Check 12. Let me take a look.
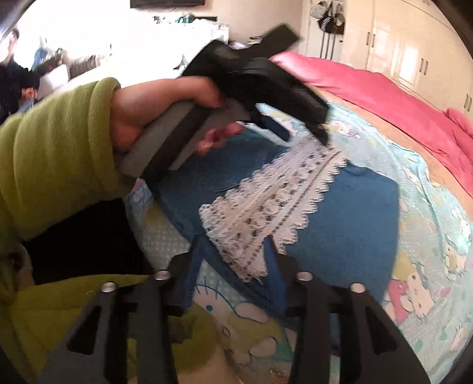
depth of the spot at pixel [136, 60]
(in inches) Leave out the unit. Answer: 40.6
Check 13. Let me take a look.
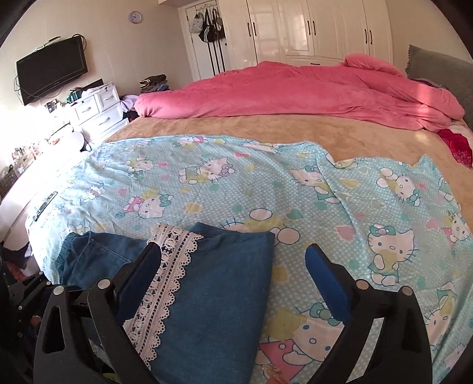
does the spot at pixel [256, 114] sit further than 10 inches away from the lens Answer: Yes
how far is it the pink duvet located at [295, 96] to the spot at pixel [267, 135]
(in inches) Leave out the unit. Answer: 10.3
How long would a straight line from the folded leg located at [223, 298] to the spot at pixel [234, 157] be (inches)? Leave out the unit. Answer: 12.2
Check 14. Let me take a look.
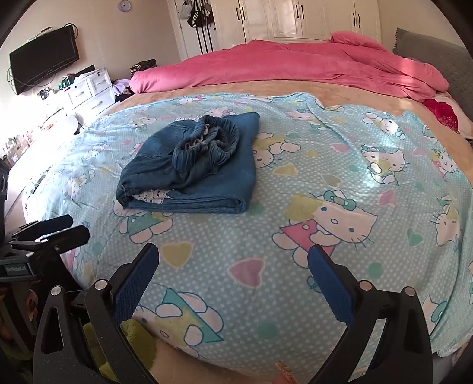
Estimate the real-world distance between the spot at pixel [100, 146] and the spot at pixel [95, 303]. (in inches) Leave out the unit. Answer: 21.6
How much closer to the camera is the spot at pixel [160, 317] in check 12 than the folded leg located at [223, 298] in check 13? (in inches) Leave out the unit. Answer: 5.4
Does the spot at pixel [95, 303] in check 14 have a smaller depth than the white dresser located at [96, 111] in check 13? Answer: Yes
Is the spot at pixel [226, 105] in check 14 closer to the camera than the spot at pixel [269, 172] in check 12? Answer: No
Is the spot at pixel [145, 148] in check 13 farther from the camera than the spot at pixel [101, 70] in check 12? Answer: No
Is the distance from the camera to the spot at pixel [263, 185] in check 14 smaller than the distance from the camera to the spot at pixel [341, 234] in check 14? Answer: No
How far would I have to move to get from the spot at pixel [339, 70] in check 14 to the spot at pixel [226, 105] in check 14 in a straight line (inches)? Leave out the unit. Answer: 22.4
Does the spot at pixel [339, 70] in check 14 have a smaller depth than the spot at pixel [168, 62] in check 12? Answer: Yes
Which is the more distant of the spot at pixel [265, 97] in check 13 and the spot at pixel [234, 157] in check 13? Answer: spot at pixel [265, 97] in check 13
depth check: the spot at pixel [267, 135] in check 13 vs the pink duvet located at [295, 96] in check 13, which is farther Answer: pink duvet located at [295, 96] in check 13
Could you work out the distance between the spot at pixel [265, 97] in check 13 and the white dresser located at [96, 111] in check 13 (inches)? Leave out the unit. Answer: 58.6
